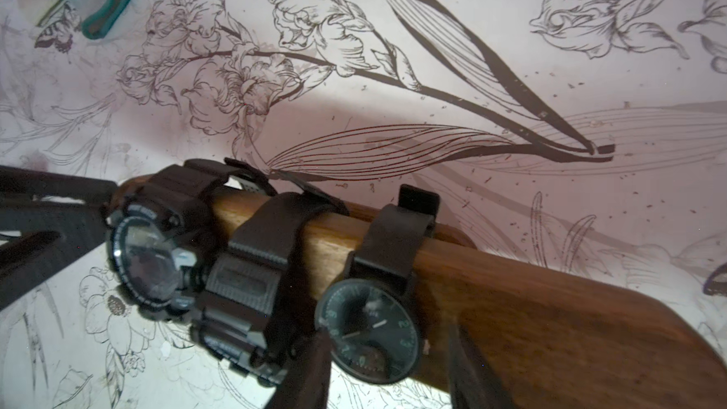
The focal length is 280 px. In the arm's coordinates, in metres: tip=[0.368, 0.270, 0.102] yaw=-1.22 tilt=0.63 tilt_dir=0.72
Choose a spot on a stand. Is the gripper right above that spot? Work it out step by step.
Stand: pixel (557, 327)
Spot straight below the gripper: (390, 343)
Error right in the picture: about 0.053 m
Error up in the picture: about 0.008 m
Picture right, in the arm's axes = (cos(yaw), sin(yaw)) = (cos(-1.22), sin(-1.22)) = (0.344, -0.939)
Picture up, in the arm's axes = (-sin(yaw), cos(yaw)) = (0.939, 0.344)
Move = error right * picture right + error up * picture up = 0.053 * (0.344, -0.939) + 0.008 * (0.939, 0.344) = (0.026, -0.047) m
New position = tip + move = (0.368, 0.270) + (0.026, -0.047) = (0.394, 0.223) m
Distance to move = sqrt(0.026^2 + (-0.047)^2) = 0.054 m
Lined up (within 0.02 m)? 0.054 >= 0.02, so no
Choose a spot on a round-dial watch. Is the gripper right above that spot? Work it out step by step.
Round-dial watch: pixel (371, 334)
Spot straight below the gripper: (390, 343)
Error right in the picture: about -0.007 m
Error up in the picture: about 0.002 m
Picture right, in the arm's axes = (cos(yaw), sin(yaw)) = (cos(-1.22), sin(-1.22)) = (0.344, -0.939)
Picture up, in the arm's axes = (-sin(yaw), cos(yaw)) = (0.939, 0.344)
Move = error right * picture right + error up * picture up = -0.007 * (0.344, -0.939) + 0.002 * (0.939, 0.344) = (-0.001, 0.007) m
New position = tip + move = (0.368, 0.270) + (-0.001, 0.007) = (0.367, 0.277) m
Distance to move = sqrt((-0.001)^2 + 0.007^2) = 0.007 m
Lined up (within 0.02 m)? 0.007 < 0.02, so yes
